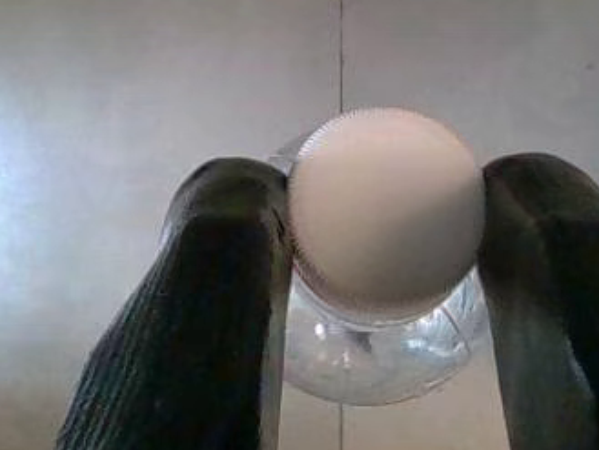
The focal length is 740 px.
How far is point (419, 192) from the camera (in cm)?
9.3
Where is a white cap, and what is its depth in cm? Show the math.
Location: (386, 188)
Edge pixels: (386, 110), (386, 323)
Span in the image = 323 − 110 = 213 px
True span ≈ 2.8 cm
Depth = focal length × true span ÷ span in the image = 740 × 2.8 ÷ 213 = 9.7 cm
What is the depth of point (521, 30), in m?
0.600
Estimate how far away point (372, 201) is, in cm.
9.3
